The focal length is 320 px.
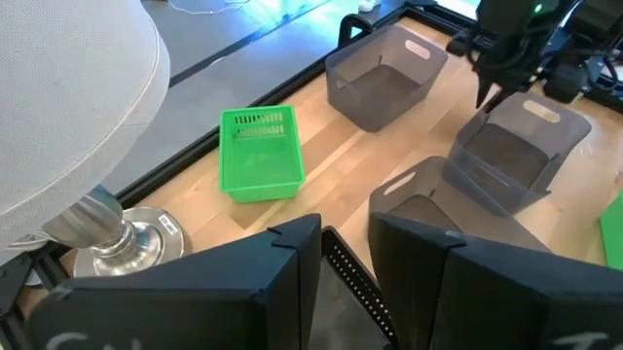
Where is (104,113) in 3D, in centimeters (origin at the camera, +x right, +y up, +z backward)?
(-9.3, 2.9, -13.9)

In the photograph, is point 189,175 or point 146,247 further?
point 189,175

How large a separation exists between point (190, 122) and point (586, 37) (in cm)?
160.3

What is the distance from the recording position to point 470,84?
2.086 feet

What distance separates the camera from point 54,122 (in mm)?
119

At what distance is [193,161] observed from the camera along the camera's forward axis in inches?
19.30

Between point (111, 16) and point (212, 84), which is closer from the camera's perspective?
point (111, 16)

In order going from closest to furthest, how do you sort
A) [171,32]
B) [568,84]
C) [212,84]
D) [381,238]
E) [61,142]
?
[381,238] < [61,142] < [568,84] < [212,84] < [171,32]

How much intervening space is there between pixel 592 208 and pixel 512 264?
1.909 ft

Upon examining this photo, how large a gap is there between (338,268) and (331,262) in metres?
0.01

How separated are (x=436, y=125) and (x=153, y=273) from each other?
58.1cm

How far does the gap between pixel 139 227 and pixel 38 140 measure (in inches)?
11.29

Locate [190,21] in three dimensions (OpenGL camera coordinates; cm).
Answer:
(-87.4, 110.7, -221.0)

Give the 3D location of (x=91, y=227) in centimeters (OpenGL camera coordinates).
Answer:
(-20.2, -4.4, -28.3)

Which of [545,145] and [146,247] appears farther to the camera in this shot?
[545,145]

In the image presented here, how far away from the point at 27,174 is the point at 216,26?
2.41m

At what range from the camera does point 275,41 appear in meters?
2.13

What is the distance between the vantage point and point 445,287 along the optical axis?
6.3 centimetres

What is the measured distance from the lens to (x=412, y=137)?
544mm

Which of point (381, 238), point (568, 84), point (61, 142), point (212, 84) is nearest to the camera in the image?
point (381, 238)

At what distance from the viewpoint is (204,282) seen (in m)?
0.04

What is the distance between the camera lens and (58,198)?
0.426 ft

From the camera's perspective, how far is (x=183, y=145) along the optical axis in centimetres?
158.0
